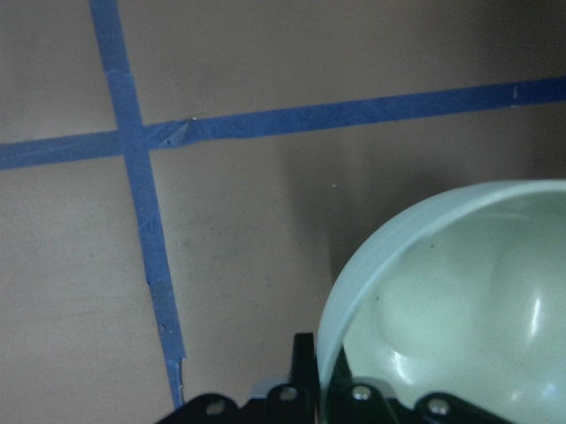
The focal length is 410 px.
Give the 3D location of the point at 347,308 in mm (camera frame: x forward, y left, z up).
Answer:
(143, -21, -35)

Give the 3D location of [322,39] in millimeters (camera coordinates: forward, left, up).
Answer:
(160, -13, 67)

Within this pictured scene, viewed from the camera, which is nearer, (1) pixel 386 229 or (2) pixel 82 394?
(1) pixel 386 229

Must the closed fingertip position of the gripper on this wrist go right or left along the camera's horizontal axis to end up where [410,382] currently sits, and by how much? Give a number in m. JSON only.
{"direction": "right", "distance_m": 0.042}

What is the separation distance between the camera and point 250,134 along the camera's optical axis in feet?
0.550

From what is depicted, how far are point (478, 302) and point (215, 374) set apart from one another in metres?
0.124

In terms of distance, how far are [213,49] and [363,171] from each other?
7.9 centimetres

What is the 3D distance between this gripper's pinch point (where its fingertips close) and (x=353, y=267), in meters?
0.040

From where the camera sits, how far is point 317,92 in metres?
0.165

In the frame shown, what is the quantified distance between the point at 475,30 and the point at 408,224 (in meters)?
0.083

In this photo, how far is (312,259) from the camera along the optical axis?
184mm

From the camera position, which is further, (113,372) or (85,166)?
(113,372)

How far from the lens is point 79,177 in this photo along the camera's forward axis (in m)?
0.167

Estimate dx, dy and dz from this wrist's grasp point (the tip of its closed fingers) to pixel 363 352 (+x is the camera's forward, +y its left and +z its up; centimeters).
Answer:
(1.0, -2.1, 0.1)

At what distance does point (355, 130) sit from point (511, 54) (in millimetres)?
71

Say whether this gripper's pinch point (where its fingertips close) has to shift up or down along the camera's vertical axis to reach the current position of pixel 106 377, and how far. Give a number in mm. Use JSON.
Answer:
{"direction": "down", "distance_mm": 20}

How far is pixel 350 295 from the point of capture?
14.8 centimetres

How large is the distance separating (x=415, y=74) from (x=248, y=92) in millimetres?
68

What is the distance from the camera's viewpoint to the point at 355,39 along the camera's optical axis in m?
0.161

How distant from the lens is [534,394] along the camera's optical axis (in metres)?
0.170

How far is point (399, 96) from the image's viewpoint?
0.168 metres

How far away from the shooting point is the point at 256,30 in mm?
158

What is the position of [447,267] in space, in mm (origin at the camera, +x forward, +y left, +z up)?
(166, -65, -24)

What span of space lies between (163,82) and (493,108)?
0.448ft
